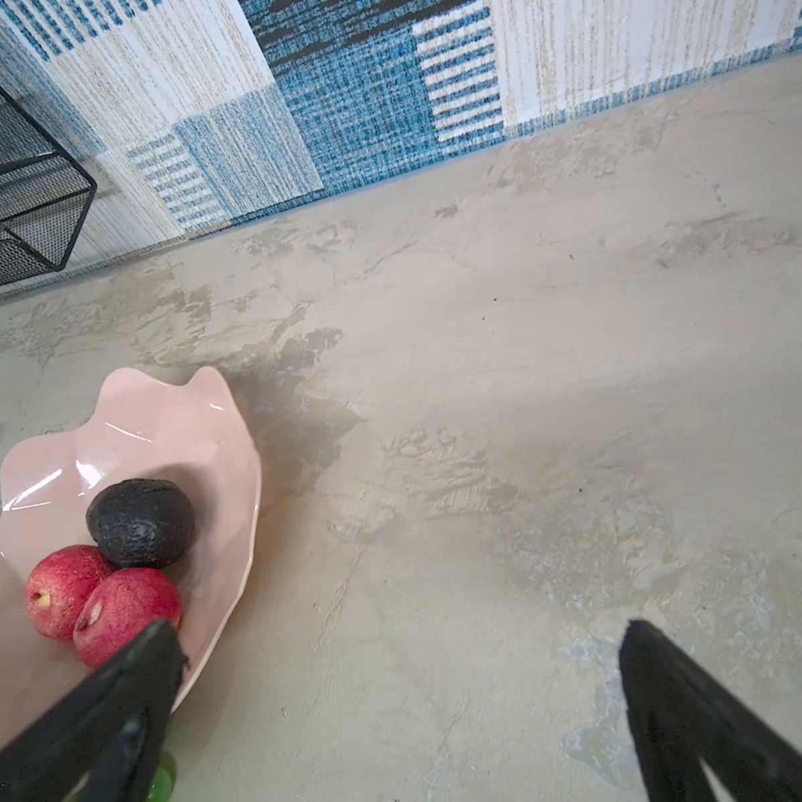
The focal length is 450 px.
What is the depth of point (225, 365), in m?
0.422
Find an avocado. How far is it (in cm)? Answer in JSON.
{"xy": [142, 510], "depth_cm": 29.1}
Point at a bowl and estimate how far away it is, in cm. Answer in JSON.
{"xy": [160, 430], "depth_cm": 36.0}
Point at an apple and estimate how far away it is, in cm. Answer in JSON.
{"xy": [70, 572], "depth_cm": 28.5}
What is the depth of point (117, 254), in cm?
60.7
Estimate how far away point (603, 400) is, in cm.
29.1
